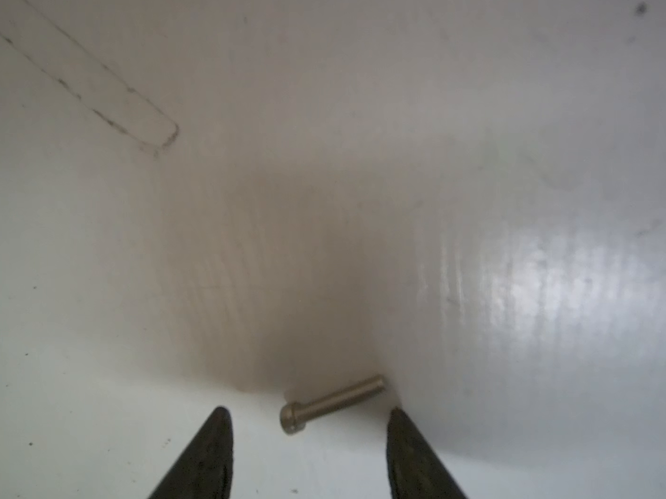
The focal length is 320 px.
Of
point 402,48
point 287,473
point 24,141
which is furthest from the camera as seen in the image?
point 287,473

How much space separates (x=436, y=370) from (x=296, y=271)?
0.150 ft

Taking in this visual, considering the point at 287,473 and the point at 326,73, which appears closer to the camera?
the point at 326,73

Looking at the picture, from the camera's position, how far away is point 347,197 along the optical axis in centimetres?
7.7

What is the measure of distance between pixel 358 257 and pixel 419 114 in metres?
0.034

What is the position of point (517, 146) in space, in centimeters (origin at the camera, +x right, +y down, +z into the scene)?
(3.7, -1.9, 6.6)

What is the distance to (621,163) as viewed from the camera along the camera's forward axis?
0.211ft

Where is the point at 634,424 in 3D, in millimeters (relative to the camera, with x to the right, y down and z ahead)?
(73, 40, 83)

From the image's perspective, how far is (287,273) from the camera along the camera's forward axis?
0.087 m

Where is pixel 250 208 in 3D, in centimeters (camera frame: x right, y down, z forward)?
(-2.2, -1.0, 8.2)

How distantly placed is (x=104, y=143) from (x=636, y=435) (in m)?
0.155

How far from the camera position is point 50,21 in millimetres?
75

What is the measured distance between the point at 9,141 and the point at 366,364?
124 millimetres

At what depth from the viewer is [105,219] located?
3.62 inches

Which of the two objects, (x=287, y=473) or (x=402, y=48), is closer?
(x=402, y=48)

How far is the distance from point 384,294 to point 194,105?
0.215ft

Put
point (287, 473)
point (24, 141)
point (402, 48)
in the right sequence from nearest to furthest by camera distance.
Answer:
point (402, 48) < point (24, 141) < point (287, 473)

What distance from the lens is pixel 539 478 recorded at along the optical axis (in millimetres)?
94

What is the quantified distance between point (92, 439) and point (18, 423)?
0.152 feet

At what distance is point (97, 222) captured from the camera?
0.093 m

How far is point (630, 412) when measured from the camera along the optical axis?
0.082 metres

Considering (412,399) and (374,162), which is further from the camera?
(412,399)

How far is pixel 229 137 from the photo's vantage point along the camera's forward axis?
0.252 ft
